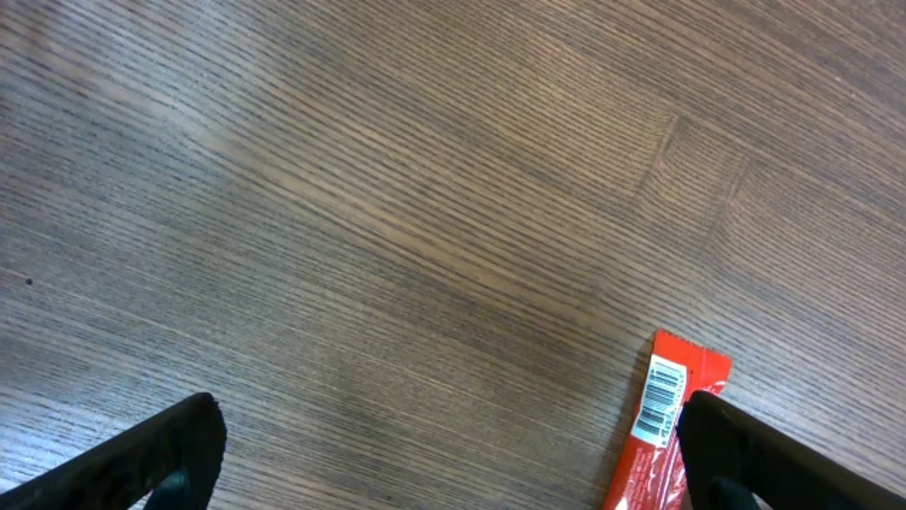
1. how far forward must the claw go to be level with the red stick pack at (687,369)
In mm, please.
Approx. 72 millimeters
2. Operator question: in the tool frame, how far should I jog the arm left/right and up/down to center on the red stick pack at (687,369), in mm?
92 millimeters to the right / 47 millimeters down
